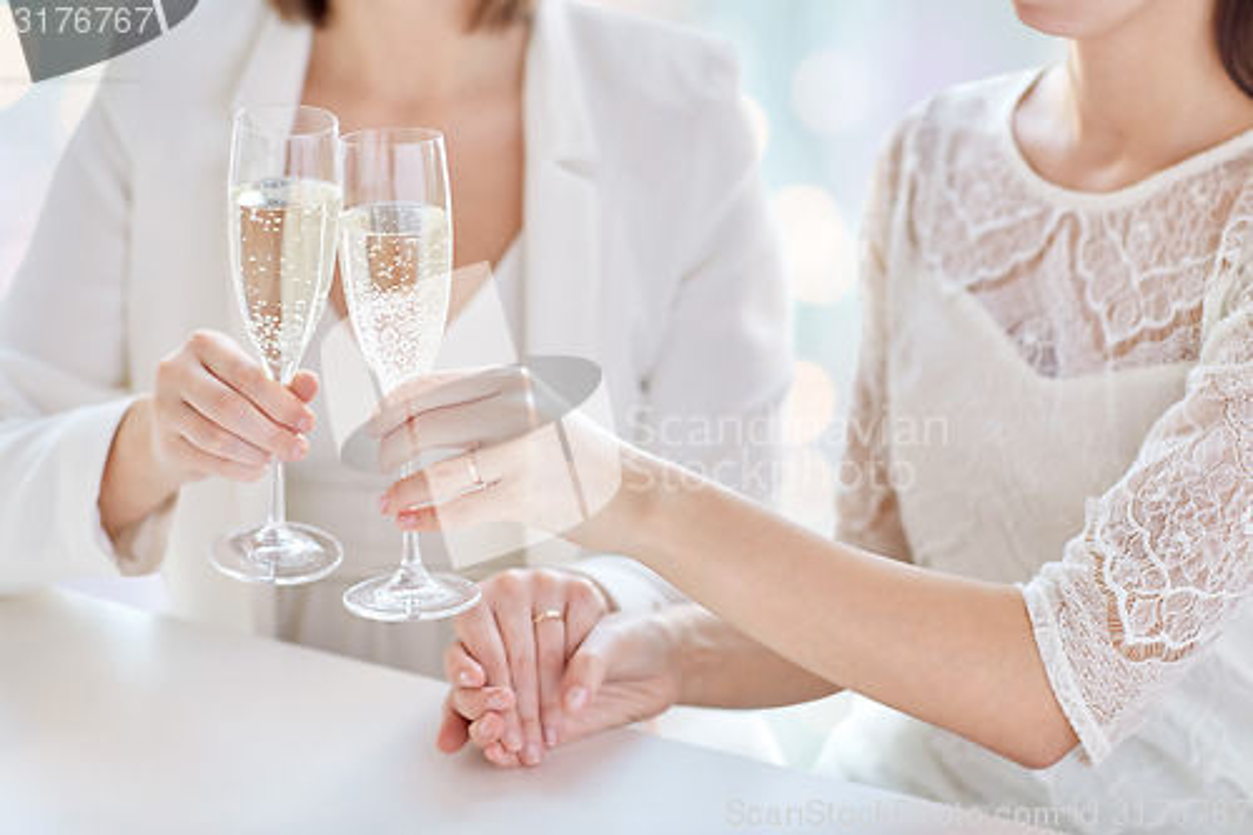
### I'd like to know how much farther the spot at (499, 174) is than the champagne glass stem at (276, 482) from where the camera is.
34 centimetres

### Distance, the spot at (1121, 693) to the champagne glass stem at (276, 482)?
41 centimetres

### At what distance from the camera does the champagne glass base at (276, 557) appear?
106 centimetres

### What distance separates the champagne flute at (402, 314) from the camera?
98 centimetres

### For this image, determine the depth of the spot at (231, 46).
143 centimetres

